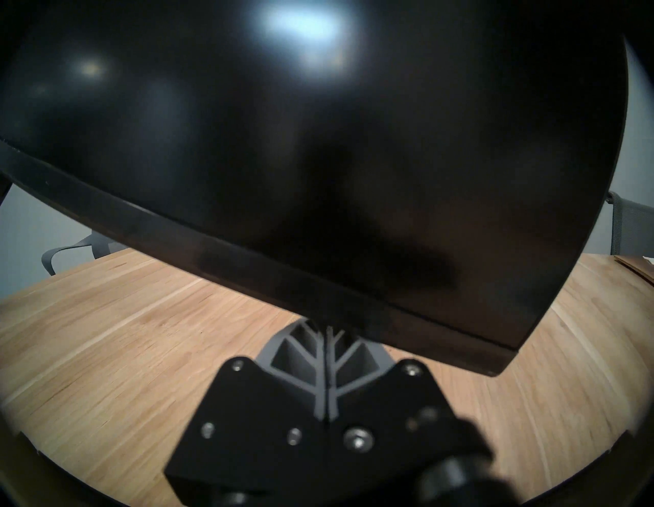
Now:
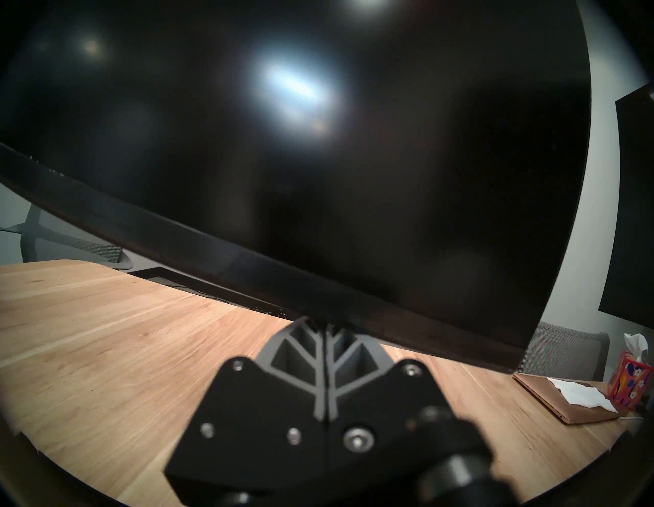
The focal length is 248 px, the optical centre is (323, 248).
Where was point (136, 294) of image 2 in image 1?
hidden
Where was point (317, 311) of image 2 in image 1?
moved
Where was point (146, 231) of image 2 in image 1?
moved
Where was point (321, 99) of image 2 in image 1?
moved
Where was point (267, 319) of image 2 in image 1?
hidden
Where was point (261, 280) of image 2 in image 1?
moved
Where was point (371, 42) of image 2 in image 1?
out of view
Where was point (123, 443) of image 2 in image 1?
hidden
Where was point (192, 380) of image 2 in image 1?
hidden
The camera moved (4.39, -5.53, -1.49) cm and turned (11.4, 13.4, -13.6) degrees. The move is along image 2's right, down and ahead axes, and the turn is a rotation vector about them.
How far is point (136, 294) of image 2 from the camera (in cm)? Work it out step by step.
Match in image 1: hidden, so can't triangulate
Estimated depth ~ 43.9 cm
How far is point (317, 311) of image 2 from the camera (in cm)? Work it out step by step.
Match in image 1: it moved, so can't triangulate
Estimated depth ~ 9.3 cm
